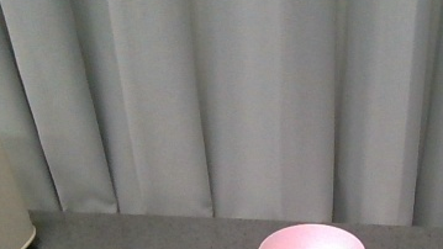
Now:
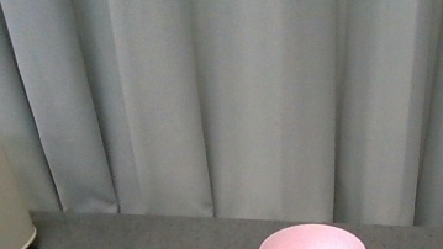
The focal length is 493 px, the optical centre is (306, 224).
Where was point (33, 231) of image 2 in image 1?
[33, 231]
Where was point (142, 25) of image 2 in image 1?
[142, 25]
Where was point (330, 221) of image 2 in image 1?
[329, 221]
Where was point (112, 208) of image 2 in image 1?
[112, 208]
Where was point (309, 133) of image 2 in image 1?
[308, 133]
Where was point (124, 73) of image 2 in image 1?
[123, 73]
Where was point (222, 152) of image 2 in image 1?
[222, 152]
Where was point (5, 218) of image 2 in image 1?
[5, 218]
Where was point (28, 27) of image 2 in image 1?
[28, 28]
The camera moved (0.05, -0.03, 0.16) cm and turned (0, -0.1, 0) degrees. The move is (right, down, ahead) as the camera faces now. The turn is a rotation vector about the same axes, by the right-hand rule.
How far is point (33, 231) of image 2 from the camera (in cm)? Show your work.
Same point in image 1: (33, 231)
Lens distortion: small
With the camera's turn undone = (33, 231) rotated by (0, 0.1, 0) degrees = (34, 231)
Disparity in x = 34 − 33 = 1 px, too small to triangulate
Estimated depth ≈ 64.1 cm
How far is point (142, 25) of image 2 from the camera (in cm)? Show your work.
Same point in image 1: (142, 25)
Lens distortion: small
With the camera's turn undone = (142, 25) rotated by (0, 0.1, 0) degrees = (143, 25)
Disparity in x = 143 − 142 = 1 px, too small to triangulate
Estimated depth ≈ 55.4 cm
